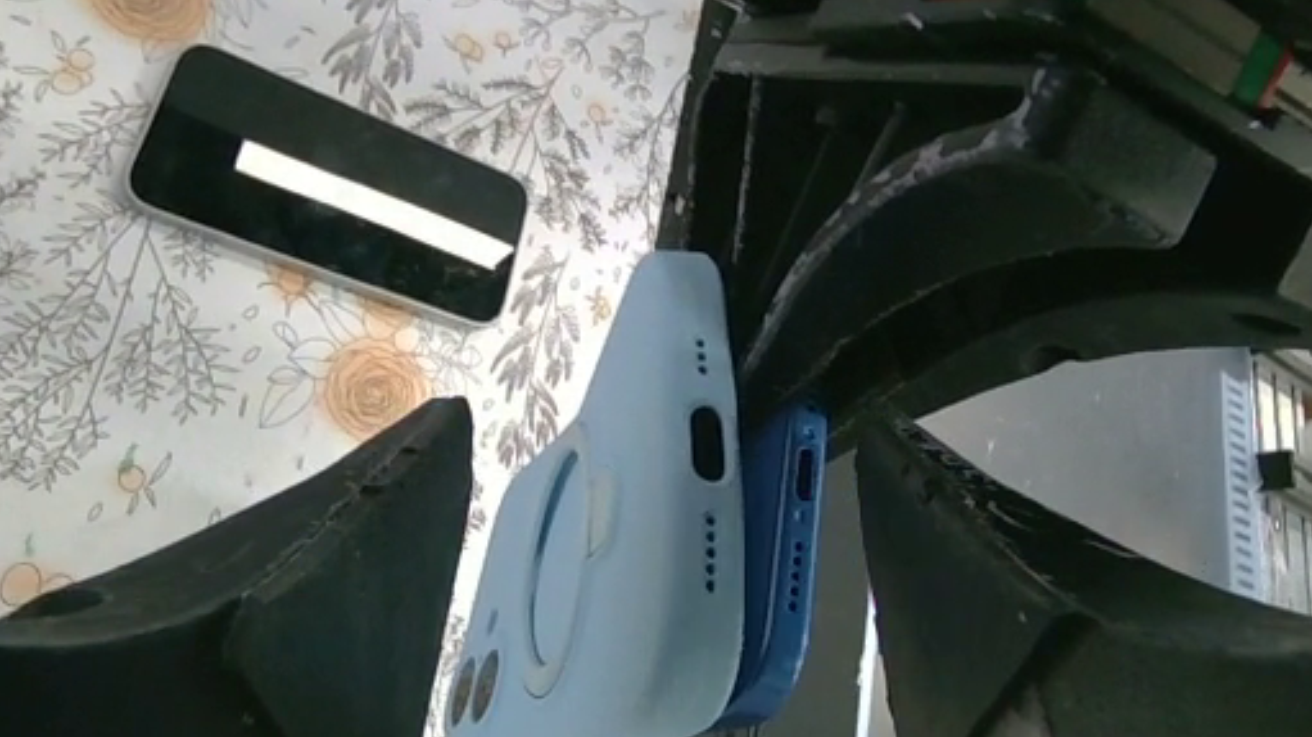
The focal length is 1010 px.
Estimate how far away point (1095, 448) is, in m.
0.632
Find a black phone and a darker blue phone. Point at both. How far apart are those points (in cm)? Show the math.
Black phone: pixel (260, 163), depth ≈ 37.2 cm
Darker blue phone: pixel (784, 458), depth ≈ 15.5 cm
Difference in the image plane ≈ 18.6 cm
Depth difference = 37.2 − 15.5 = 21.7 cm
Straight-line distance = √(difference in the image plane² + depth difference²) = √(18.6² + 21.7²) = 28.6 cm
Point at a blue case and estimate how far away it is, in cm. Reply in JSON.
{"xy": [602, 656], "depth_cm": 15.1}
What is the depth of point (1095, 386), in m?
0.648
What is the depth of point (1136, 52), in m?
0.091
